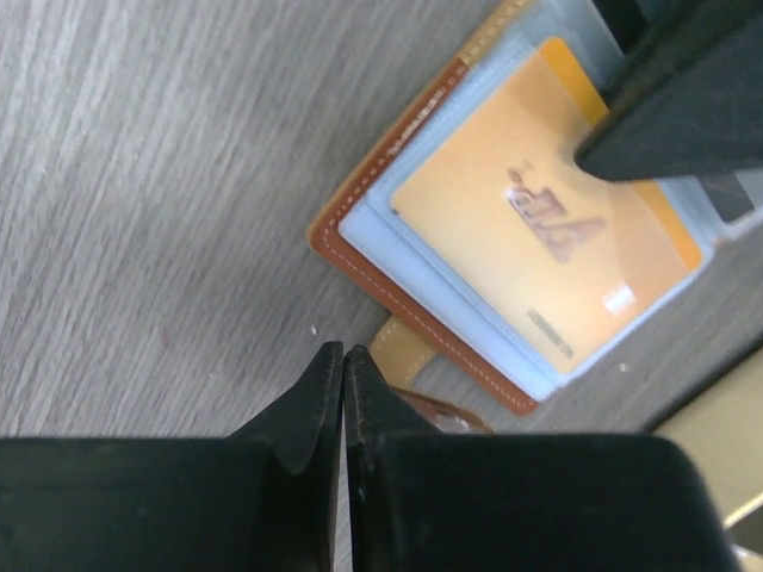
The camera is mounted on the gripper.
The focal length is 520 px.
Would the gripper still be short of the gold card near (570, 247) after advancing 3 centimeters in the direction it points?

no

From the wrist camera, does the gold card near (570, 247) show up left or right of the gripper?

right

